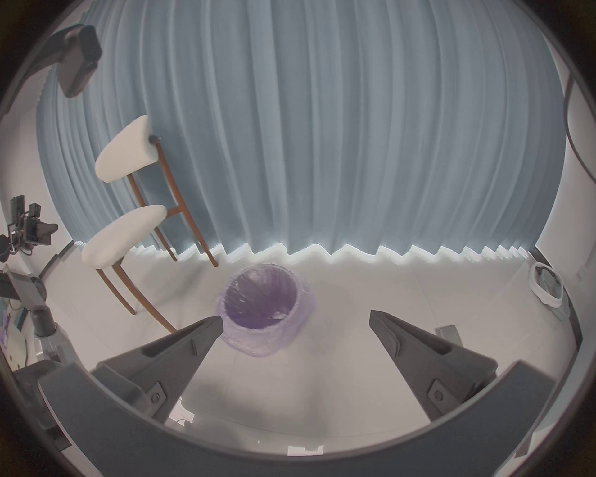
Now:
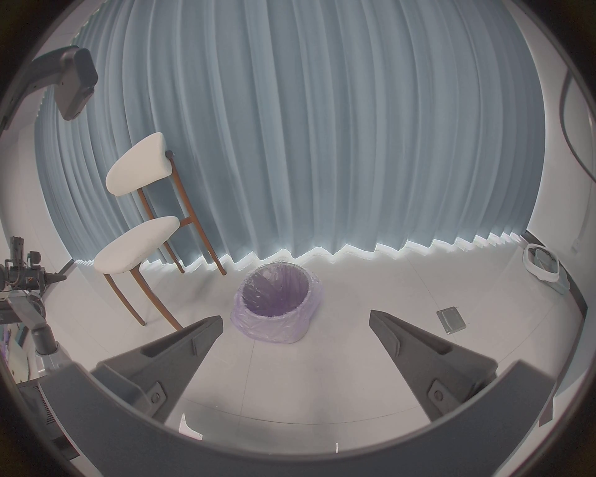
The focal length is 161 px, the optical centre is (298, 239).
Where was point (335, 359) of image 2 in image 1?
[321, 371]
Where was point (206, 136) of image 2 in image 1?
[198, 118]
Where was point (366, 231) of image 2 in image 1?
[369, 232]
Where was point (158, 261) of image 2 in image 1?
[152, 246]
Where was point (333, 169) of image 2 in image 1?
[338, 160]
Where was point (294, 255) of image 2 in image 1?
[289, 252]
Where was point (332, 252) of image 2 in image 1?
[331, 251]
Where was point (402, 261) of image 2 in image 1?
[405, 267]
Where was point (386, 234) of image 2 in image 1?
[392, 237]
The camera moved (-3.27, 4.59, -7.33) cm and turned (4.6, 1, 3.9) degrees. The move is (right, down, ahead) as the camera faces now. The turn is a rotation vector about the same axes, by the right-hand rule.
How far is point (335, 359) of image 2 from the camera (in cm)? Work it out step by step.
Match in image 1: (321, 371)
Lens distortion: too large to triangulate
Depth by eye ≈ 48.7 cm
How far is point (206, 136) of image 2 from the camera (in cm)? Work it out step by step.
Match in image 1: (198, 118)
Lens distortion: too large to triangulate
Depth by eye ≈ 62.4 cm
